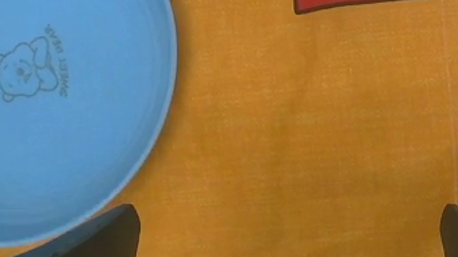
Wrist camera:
<question>Still short of the blue plate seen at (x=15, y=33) after the jaws advance 70 mm straight ahead?</question>
<answer>yes</answer>
<question>For alignment with the blue plate, what lateral step should the arm take? Use a full sentence.</question>
<answer>The lateral offset of the blue plate from the gripper fingertips is 163 mm to the left.</answer>
